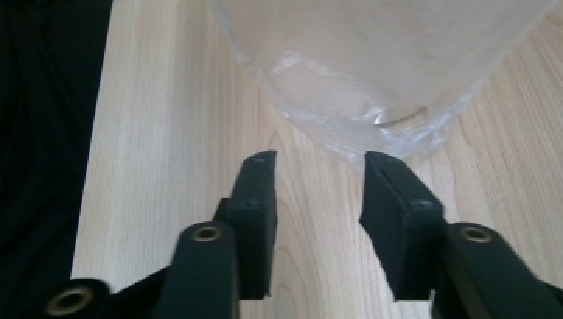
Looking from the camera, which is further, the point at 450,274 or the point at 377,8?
the point at 377,8

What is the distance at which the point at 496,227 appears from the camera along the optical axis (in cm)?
19.9

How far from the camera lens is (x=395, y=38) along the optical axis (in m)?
0.251

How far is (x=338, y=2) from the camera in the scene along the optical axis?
0.263 meters

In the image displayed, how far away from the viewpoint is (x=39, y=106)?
1.145 ft

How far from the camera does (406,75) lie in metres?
0.240

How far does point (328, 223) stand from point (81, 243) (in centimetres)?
15.3

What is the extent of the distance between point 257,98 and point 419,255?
18.7 centimetres

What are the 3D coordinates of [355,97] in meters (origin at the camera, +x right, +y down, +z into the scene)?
(0.052, -0.044, 0.235)

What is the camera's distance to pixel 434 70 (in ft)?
0.790

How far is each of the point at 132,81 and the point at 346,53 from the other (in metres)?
0.159

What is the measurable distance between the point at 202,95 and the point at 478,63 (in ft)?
0.663

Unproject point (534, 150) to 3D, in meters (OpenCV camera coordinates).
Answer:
(0.166, -0.006, 0.215)

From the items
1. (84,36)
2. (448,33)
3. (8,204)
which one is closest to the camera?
(448,33)

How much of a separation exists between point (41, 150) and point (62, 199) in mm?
57

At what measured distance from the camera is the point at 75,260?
209mm

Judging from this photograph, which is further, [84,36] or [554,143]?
[84,36]

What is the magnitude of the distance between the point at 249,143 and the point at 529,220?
0.596ft

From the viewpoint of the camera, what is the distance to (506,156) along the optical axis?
21.5cm

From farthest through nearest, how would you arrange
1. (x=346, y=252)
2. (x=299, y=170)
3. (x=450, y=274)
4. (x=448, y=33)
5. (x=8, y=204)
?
(x=8, y=204)
(x=448, y=33)
(x=299, y=170)
(x=346, y=252)
(x=450, y=274)

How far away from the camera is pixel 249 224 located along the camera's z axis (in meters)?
0.076

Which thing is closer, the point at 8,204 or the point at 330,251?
the point at 330,251

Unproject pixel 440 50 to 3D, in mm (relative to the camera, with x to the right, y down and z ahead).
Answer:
(118, -81, 246)
